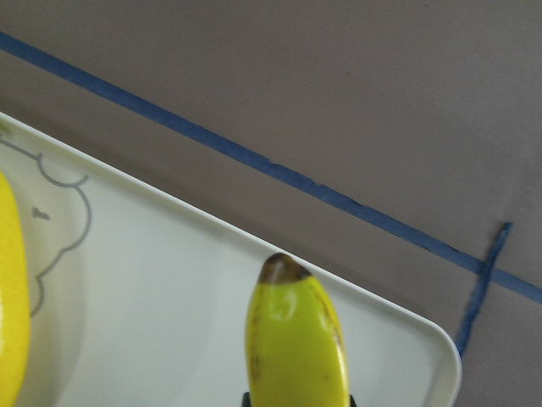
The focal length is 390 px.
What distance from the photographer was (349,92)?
10.47 inches

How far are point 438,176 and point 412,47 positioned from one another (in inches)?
3.61

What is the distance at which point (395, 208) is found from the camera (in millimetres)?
267

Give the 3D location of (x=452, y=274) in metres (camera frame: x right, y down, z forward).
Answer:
(0.124, 0.047, 0.271)

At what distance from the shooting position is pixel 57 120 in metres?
0.241

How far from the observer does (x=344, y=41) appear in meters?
0.267

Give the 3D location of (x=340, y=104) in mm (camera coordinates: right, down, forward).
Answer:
(46, -68, 265)

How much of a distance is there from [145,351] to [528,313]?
0.857ft

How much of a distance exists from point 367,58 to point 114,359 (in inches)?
9.96

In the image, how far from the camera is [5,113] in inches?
9.32

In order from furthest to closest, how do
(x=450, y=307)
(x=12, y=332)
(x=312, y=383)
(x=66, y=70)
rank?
1. (x=450, y=307)
2. (x=66, y=70)
3. (x=12, y=332)
4. (x=312, y=383)

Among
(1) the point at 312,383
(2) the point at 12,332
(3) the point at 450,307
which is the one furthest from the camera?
(3) the point at 450,307

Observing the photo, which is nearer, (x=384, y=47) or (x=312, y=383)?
(x=312, y=383)

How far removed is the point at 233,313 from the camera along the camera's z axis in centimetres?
24.8

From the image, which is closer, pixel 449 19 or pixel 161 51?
pixel 161 51

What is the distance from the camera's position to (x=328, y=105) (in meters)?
0.264

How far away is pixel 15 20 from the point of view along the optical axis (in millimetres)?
240

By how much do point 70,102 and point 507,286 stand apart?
0.315m

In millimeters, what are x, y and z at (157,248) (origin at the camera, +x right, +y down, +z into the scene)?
(-71, 26, 244)

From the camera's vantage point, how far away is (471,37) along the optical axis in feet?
0.915

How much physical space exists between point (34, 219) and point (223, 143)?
0.403ft

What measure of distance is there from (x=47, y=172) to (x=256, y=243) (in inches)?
5.27

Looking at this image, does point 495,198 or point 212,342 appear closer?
point 212,342
